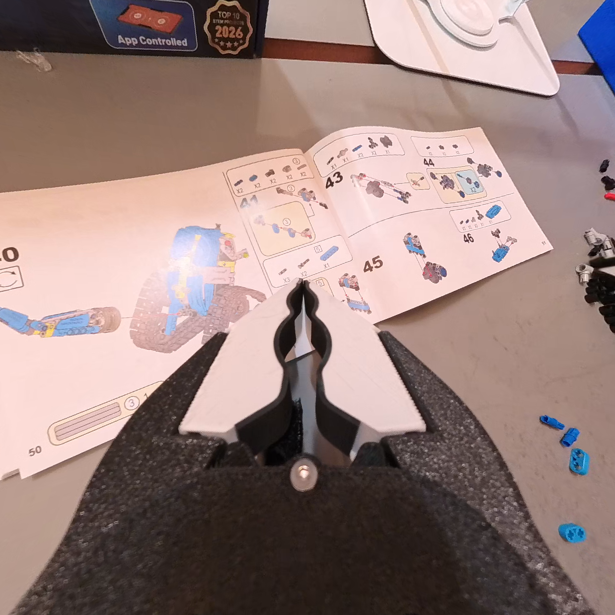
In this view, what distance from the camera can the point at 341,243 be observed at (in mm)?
168

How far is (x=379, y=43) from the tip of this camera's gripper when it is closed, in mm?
239

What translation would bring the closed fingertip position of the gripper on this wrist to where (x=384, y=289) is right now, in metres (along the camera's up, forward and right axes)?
(-0.003, 0.009, 0.049)

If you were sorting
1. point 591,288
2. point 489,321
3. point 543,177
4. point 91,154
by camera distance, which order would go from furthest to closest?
point 543,177 → point 591,288 → point 489,321 → point 91,154

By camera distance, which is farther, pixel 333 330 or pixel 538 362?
pixel 538 362

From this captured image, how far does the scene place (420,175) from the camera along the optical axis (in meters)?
0.19

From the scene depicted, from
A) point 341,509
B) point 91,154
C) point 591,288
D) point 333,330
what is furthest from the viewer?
point 591,288

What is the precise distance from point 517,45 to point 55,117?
434mm

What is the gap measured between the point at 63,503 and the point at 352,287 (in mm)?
170

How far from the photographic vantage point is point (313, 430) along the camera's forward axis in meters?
0.14

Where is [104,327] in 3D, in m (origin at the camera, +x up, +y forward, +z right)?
(-0.010, 0.126, -0.099)

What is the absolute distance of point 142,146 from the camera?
15.4cm

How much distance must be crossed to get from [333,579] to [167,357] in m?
0.12

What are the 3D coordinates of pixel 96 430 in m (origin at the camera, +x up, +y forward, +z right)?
(-0.055, 0.116, -0.094)

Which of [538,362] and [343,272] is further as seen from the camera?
[538,362]

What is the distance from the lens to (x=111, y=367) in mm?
123

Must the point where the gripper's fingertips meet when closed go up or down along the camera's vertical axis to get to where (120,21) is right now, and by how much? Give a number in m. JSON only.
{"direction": "up", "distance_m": 0.152}

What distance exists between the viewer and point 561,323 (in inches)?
7.95

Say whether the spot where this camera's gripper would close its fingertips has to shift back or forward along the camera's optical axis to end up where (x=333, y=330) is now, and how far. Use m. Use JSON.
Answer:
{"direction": "back", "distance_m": 0.056}

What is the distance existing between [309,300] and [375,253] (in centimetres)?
6.7

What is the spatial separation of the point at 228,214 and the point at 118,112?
0.09 m

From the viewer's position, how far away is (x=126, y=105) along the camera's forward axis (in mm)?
159

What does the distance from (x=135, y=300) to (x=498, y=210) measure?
10.64 inches

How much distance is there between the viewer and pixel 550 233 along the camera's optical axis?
0.23 meters

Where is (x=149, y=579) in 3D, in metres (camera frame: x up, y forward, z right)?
(-0.041, 0.039, -0.024)

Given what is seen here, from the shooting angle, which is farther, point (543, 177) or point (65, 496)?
point (543, 177)

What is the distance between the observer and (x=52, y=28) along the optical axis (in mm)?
145
